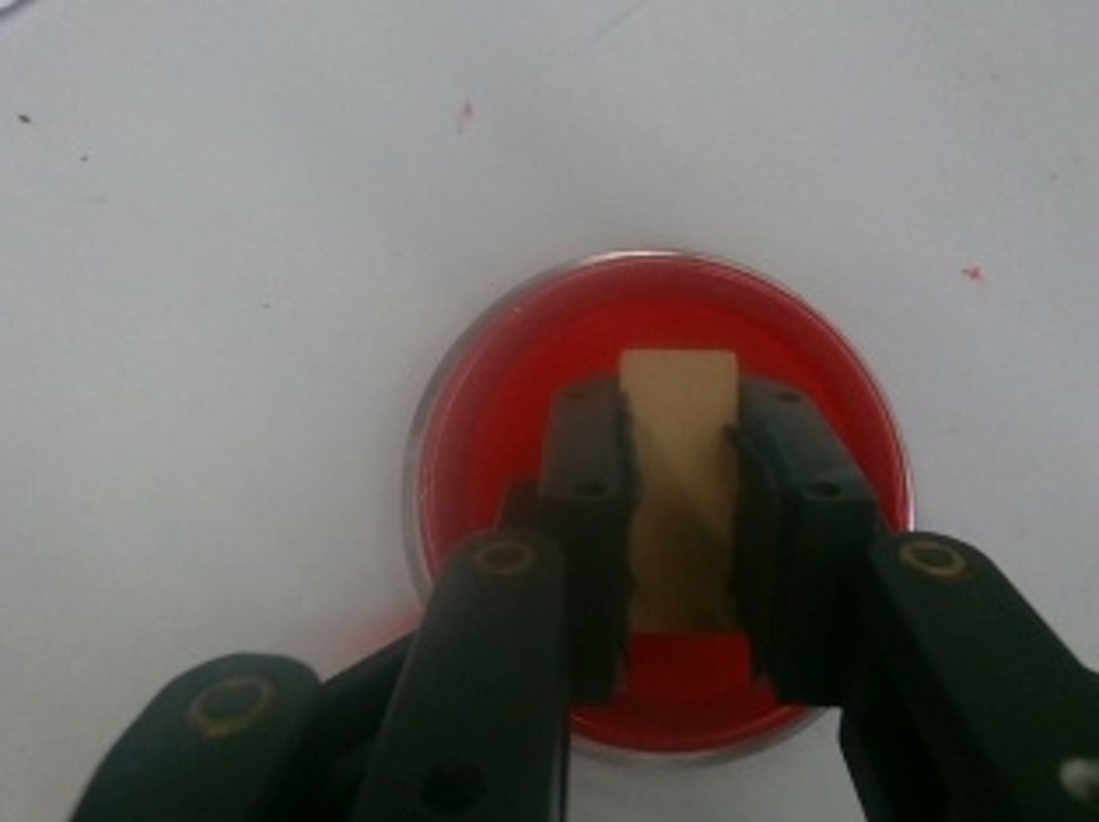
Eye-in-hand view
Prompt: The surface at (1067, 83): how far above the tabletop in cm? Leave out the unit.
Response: 0.0

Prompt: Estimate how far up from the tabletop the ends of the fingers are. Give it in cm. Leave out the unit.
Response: 1.8

